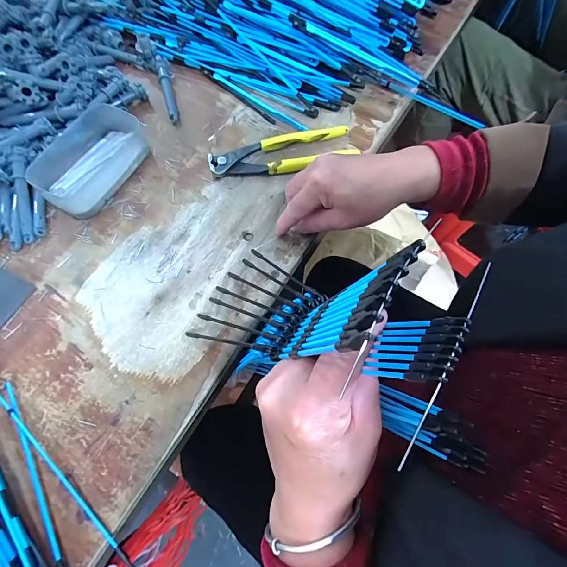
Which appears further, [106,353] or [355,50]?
[355,50]

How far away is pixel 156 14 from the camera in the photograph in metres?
0.448

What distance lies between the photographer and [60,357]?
0.293 m

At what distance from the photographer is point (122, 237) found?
343 millimetres

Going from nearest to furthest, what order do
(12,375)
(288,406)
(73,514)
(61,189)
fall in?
(288,406) → (73,514) → (12,375) → (61,189)

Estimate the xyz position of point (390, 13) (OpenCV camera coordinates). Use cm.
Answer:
(12.0, -30.3, 38.0)

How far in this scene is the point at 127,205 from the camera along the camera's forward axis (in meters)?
0.357

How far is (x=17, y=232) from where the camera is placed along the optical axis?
331mm

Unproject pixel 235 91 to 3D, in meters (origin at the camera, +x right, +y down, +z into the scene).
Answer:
(-0.061, -0.240, 0.424)

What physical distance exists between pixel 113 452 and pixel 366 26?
504mm

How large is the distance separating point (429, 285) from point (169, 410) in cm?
80.9

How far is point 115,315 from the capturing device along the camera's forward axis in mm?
312

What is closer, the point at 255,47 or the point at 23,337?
the point at 23,337

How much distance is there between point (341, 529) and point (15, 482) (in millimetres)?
249

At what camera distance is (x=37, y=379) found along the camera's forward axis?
287 mm

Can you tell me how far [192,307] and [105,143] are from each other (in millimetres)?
221

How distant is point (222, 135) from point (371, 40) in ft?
0.680

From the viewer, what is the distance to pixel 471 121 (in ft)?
1.354

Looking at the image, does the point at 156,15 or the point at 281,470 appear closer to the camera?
the point at 281,470

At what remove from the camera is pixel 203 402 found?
289 mm

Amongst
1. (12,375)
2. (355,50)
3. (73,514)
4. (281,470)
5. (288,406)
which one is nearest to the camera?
(288,406)

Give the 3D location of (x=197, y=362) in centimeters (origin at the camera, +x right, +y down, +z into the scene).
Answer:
(-7.5, 6.9, 29.6)

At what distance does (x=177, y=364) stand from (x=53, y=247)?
179 millimetres
